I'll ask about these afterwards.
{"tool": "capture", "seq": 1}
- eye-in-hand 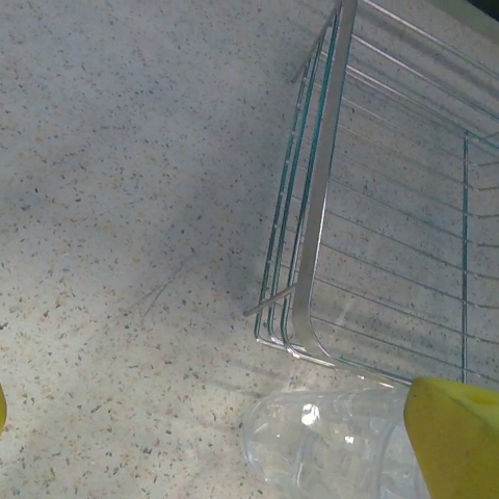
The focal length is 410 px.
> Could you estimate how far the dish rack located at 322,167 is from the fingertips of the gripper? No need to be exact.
17 cm
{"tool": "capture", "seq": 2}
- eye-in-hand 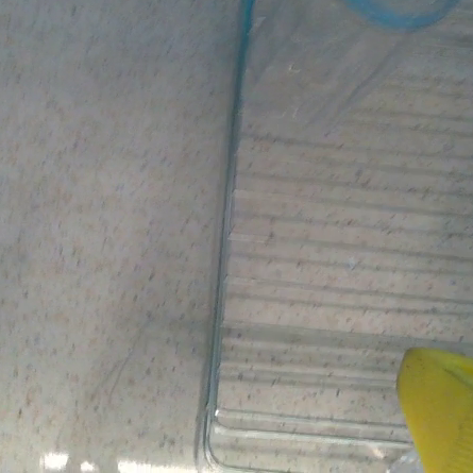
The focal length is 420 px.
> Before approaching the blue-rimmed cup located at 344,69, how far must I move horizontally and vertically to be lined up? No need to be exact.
8 cm right; 4 cm up
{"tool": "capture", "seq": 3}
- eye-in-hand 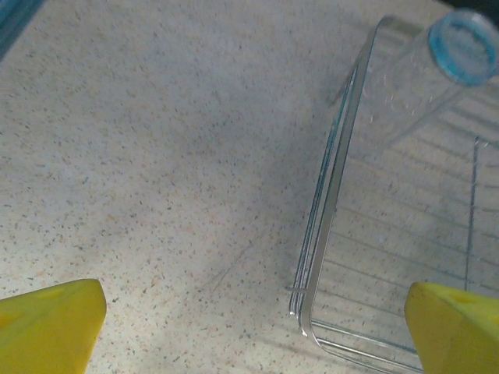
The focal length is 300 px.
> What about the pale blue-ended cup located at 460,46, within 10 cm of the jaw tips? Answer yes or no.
no
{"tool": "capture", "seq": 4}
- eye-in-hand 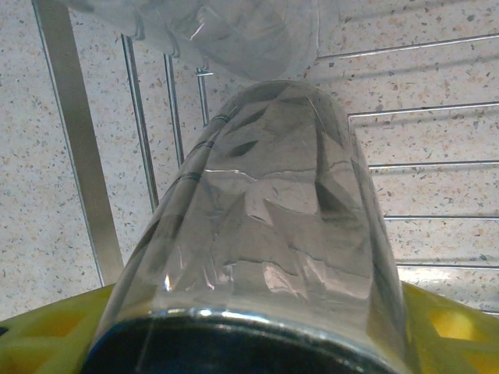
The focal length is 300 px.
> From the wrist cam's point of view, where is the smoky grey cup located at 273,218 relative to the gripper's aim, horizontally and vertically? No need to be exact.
0 cm right; 3 cm up
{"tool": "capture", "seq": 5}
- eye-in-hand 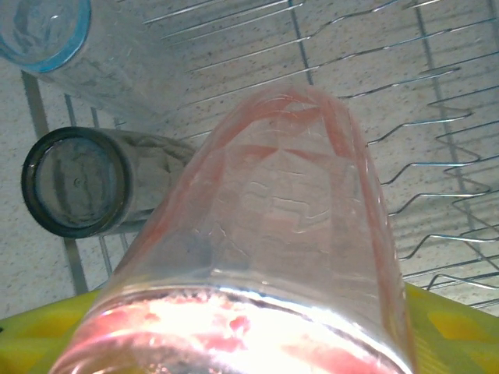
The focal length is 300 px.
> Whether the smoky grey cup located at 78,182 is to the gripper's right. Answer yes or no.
no
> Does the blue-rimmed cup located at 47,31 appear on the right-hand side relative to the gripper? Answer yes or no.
no
